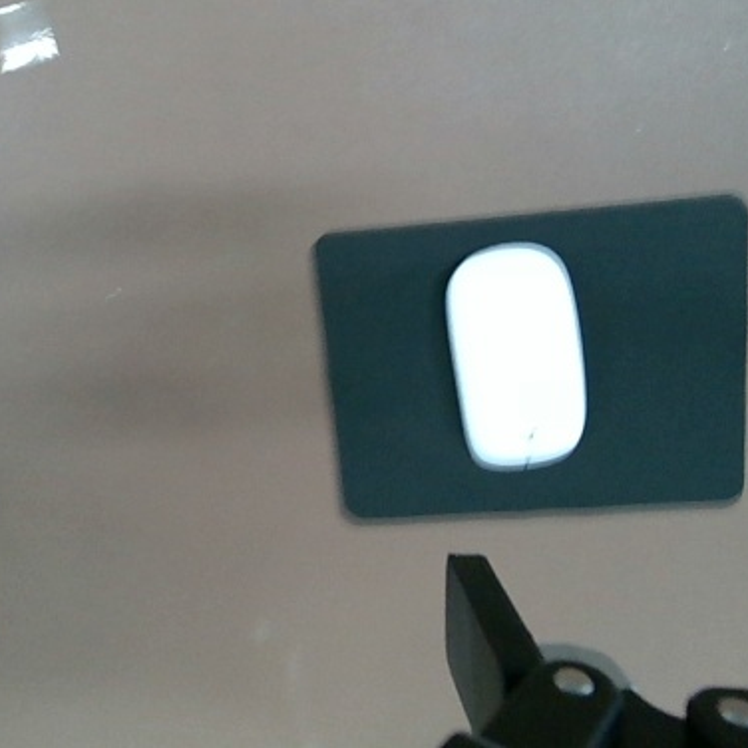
To line the tool tip up with the white mouse at column 510, row 295, do you move up or down in the image?
Up.
How much more forward travel do the fingers need to be level with the white mouse at column 510, row 295?
~21.0 cm.
Sideways move to line up with the white mouse at column 510, row 295, please.
12.5 cm to the right.
